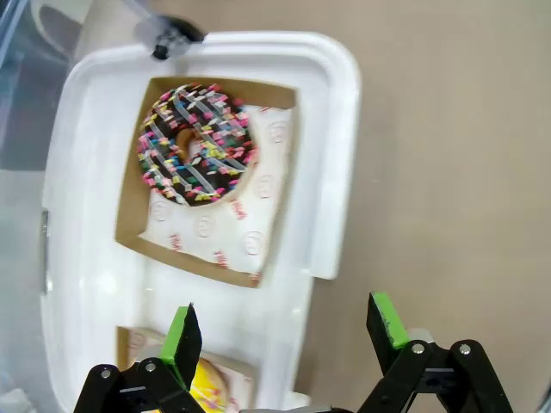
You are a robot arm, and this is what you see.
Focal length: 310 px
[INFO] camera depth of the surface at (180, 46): 222 millimetres
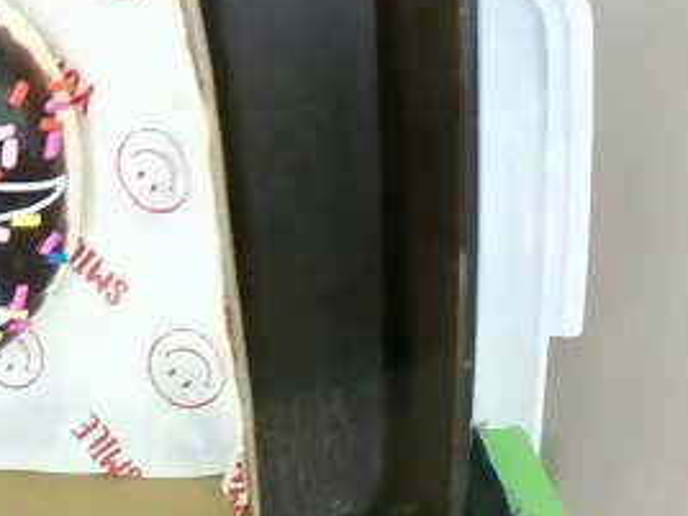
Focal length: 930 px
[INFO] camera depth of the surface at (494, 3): 374 millimetres
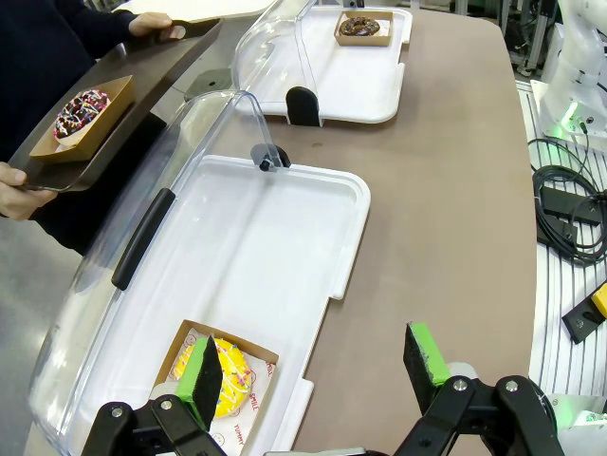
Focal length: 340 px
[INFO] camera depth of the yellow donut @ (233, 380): 343 millimetres
